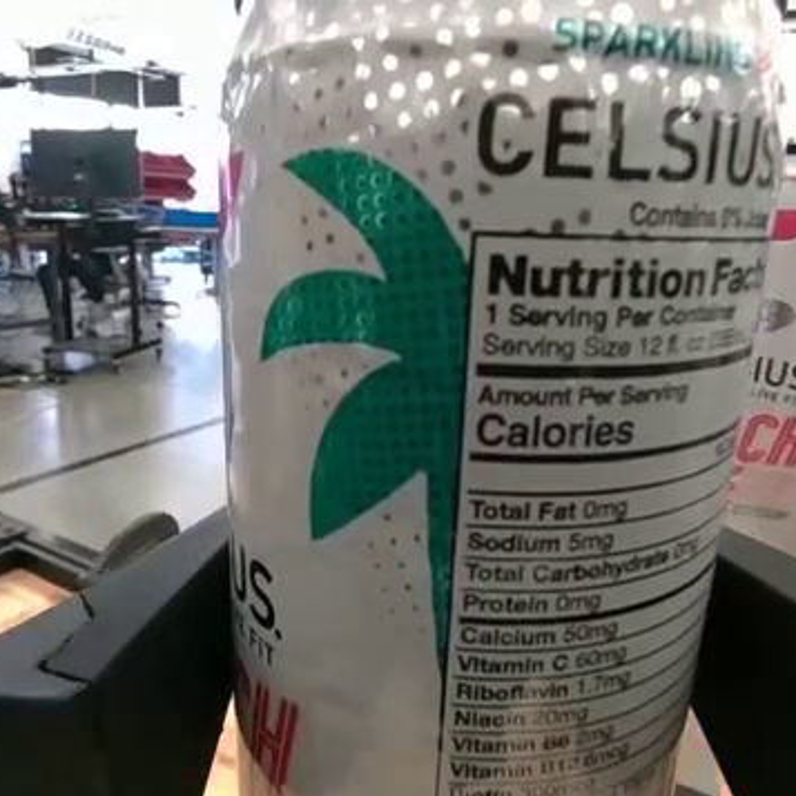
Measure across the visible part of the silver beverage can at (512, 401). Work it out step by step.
Real size ≈ 5.3 cm
Endpoints: (226, 401), (743, 401)
Size in the image = 743 - 226 = 517 px
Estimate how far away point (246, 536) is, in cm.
7.8
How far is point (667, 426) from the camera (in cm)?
6.6
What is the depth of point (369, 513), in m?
0.07
